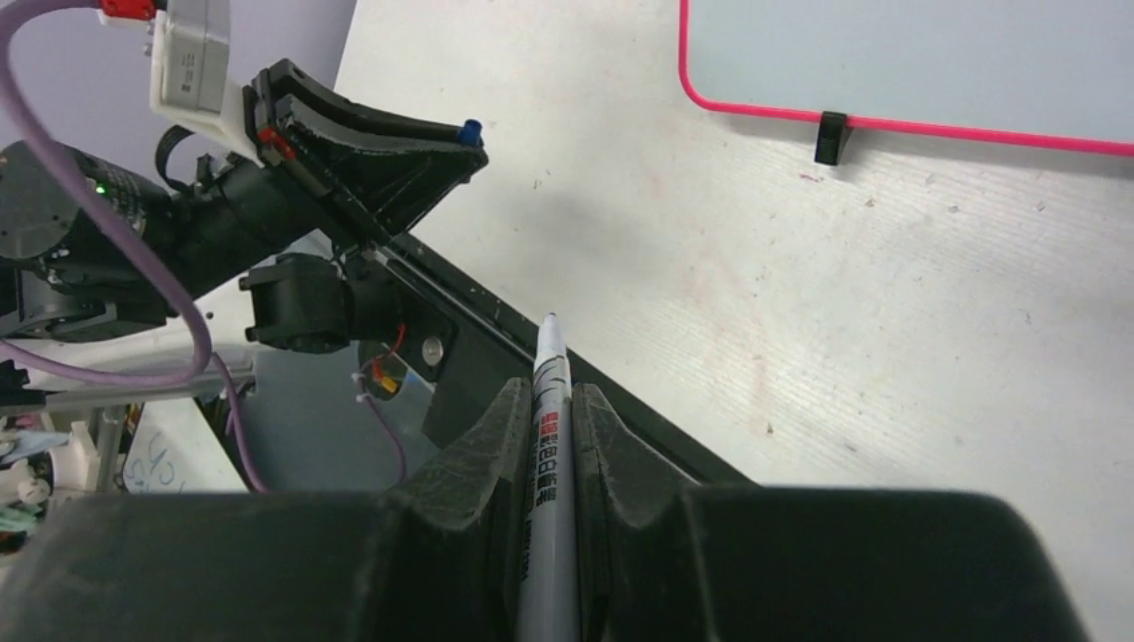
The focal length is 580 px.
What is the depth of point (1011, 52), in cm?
27.6
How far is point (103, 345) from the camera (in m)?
0.48
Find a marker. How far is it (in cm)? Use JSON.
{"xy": [548, 571], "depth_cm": 8.9}
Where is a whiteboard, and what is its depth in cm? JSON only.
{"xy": [990, 70], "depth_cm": 28.1}
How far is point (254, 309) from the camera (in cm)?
50.2
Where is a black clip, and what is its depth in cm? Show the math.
Pixel: (832, 121)
Edges: (829, 165), (837, 112)
Size in pixels = sqrt((837 - 829)**2 + (165 - 112)**2) = 54 px
Physical size ~ 2.9 cm
Distance = focal length * physical size / size in pixels = 580 * 2.9 / 54 = 31.1 cm
